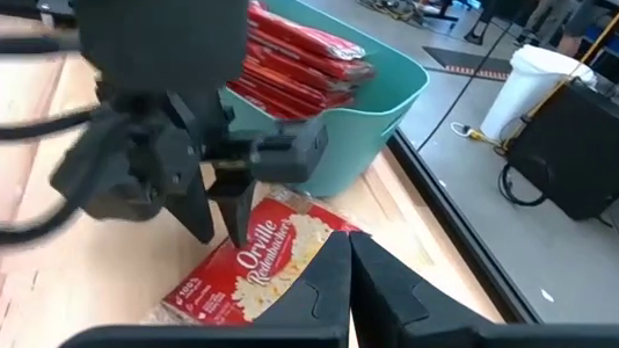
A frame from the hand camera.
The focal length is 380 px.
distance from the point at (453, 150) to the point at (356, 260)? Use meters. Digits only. 2.35
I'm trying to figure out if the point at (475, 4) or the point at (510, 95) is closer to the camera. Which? point at (510, 95)
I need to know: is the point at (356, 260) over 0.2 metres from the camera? No.
